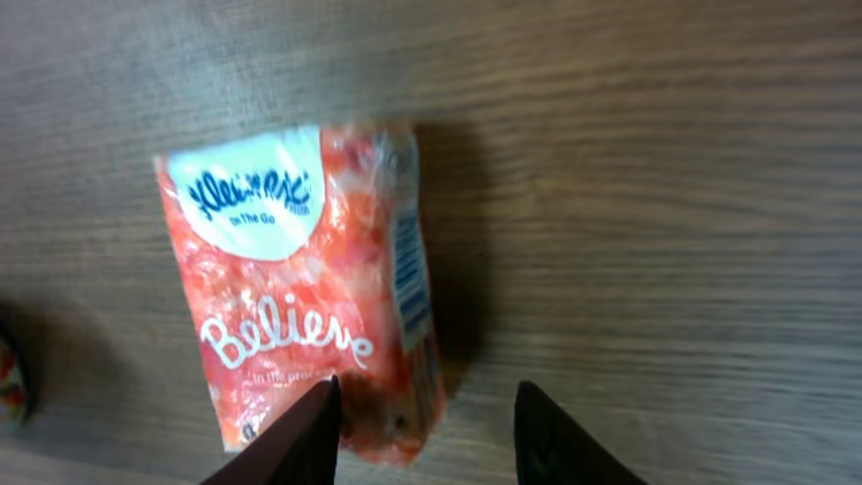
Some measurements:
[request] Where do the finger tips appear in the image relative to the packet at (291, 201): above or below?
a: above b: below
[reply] b
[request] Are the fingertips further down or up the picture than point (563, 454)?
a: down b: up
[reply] b
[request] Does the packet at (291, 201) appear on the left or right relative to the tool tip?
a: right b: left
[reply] b
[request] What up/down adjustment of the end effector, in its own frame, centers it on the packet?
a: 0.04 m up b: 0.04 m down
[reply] a
